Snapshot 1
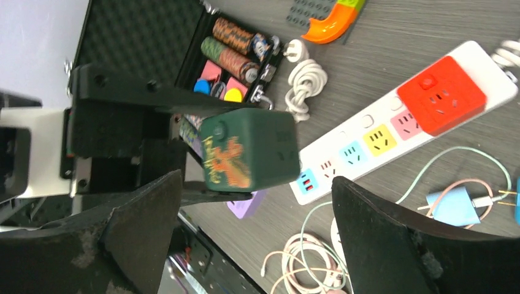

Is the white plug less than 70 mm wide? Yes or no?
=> Yes
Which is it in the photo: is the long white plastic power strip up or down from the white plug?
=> down
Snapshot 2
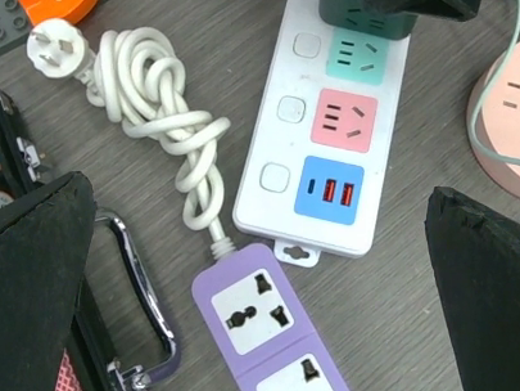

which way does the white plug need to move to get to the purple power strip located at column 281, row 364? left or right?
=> right
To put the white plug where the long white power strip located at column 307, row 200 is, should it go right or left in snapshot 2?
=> right
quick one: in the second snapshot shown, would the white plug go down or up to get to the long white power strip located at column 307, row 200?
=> down
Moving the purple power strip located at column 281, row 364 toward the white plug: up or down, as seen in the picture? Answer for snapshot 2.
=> up
